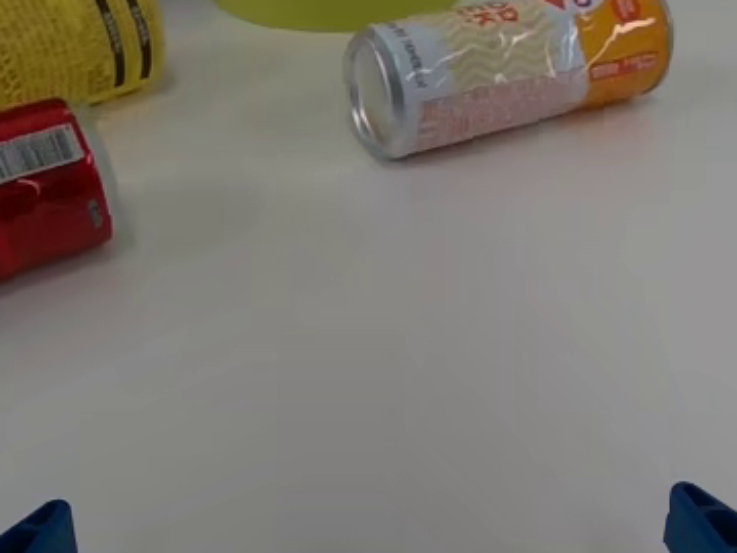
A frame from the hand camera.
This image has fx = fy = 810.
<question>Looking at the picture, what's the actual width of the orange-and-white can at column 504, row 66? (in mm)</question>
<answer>approx. 52mm</answer>
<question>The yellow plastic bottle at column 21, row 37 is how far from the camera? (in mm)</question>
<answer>approx. 321mm</answer>
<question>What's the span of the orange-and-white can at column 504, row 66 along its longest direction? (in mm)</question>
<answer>approx. 139mm</answer>
